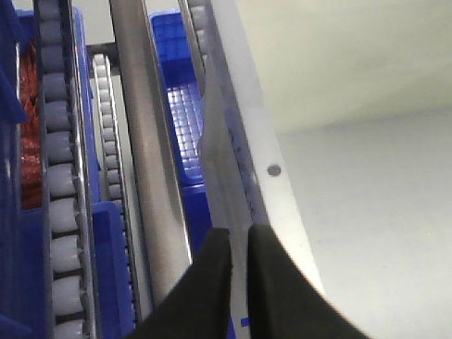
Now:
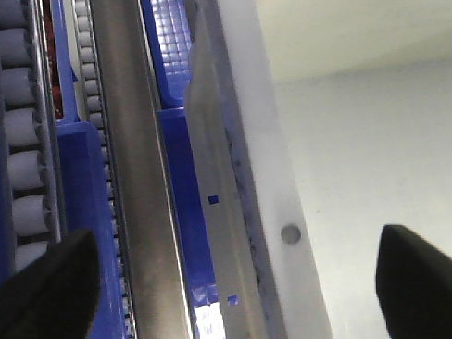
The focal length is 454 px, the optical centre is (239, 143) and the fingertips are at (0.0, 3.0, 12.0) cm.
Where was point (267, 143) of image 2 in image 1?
[255, 113]
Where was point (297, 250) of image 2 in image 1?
[278, 179]
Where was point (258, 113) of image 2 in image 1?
[249, 96]
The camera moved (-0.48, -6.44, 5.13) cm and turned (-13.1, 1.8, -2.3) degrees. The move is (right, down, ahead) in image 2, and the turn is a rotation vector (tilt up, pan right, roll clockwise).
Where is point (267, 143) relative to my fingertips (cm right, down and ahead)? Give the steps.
Same point in image 1: (255, 113)
Lens distortion: small
Without the rotation = (255, 113) rotated by (13.1, -1.8, 2.3) degrees = (244, 6)
Shift in y = 6 - 143 = -137 px
Pixels from centre = 6 - 143 = -137 px
Depth = (focal length · move down - pixels from centre · move ahead) / shift = (454 · (-6.44) - (-137) · 5.13) / (-137) = (-2923.76 - (-702.81)) / (-137) = -2220.95 / (-137) = 16.2 cm
Right of the camera = (x - centre x) · depth / focal length = (267 - 239) · 16.2 / 454 = 1.0 cm
Down from the camera = (y - centre y) · depth / focal length = (143 - 143) · 16.2 / 454 = 0.0 cm
From the fingertips = (right, down, depth) - fingertips = (1.0, 0.0, 16.2) - (0.0, 3.0, 12.0) = (1.0, -3.0, 4.2) cm
Is that point where the fingertips would close? no
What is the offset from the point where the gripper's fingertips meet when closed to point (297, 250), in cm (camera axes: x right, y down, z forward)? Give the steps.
Same point in image 1: (278, 179)
Lens distortion: small
Without the rotation = (278, 179) rotated by (13.1, -1.8, 2.3) degrees = (264, 76)
Shift in y = 76 - 250 = -174 px
Pixels from centre = 76 - 143 = -67 px
Depth = (focal length · move down - pixels from centre · move ahead) / shift = (454 · (-6.44) - (-67) · 5.13) / (-174) = (-2923.76 - (-343.71)) / (-174) = -2580.05 / (-174) = 14.8 cm
Right of the camera = (x - centre x) · depth / focal length = (297 - 239) · 14.8 / 454 = 1.9 cm
Down from the camera = (y - centre y) · depth / focal length = (250 - 143) · 14.8 / 454 = 3.5 cm
From the fingertips = (right, down, depth) - fingertips = (1.9, 3.5, 14.8) - (0.0, 3.0, 12.0) = (1.9, 0.5, 2.8) cm
Is that point where the fingertips would close? no
